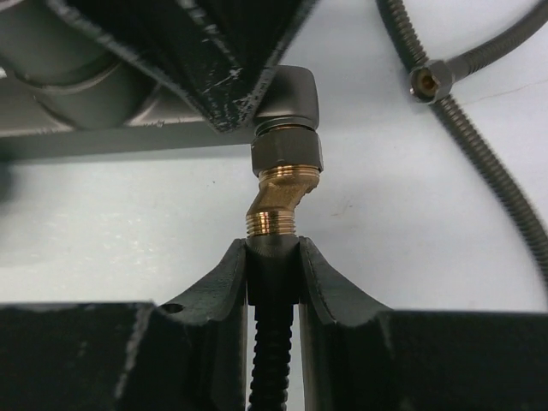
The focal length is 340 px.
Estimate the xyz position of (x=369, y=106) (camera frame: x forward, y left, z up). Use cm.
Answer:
(21.2, -5.8, 6.4)

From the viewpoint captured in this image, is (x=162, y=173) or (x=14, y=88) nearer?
(x=14, y=88)

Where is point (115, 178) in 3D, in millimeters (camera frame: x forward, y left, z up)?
(176, 86, 16)

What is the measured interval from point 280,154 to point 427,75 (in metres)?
0.122

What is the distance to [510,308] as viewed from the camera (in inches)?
8.69

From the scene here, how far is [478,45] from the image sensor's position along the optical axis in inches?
9.18

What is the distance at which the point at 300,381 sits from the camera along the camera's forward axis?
0.615ft

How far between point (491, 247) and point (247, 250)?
0.591ft

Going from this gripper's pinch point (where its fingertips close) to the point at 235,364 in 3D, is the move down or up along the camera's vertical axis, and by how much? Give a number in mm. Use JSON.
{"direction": "down", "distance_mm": 27}

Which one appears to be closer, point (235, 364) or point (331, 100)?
point (235, 364)

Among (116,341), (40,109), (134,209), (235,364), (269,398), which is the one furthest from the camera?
(134,209)

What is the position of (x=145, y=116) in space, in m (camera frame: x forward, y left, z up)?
(0.140, 0.056, 0.039)

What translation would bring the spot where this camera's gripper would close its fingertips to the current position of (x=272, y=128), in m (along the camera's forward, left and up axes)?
(-0.015, 0.001, 0.049)

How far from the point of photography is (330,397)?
0.068m

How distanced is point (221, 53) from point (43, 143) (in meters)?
0.102

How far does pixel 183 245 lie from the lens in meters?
0.181

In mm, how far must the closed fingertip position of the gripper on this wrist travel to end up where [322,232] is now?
56

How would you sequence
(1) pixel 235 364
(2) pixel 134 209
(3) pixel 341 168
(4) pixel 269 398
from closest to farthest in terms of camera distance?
1. (1) pixel 235 364
2. (4) pixel 269 398
3. (2) pixel 134 209
4. (3) pixel 341 168

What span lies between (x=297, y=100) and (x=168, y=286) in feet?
0.379

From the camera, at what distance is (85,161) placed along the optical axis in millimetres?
174

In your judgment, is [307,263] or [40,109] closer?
[307,263]

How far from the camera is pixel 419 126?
219 mm

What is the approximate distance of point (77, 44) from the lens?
0.102 metres

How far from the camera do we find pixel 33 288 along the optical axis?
164 millimetres

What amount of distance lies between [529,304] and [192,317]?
248 mm

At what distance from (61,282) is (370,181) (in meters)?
0.180

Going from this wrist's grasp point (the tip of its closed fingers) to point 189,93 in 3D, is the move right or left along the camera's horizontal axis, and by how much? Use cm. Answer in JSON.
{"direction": "left", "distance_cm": 2.8}
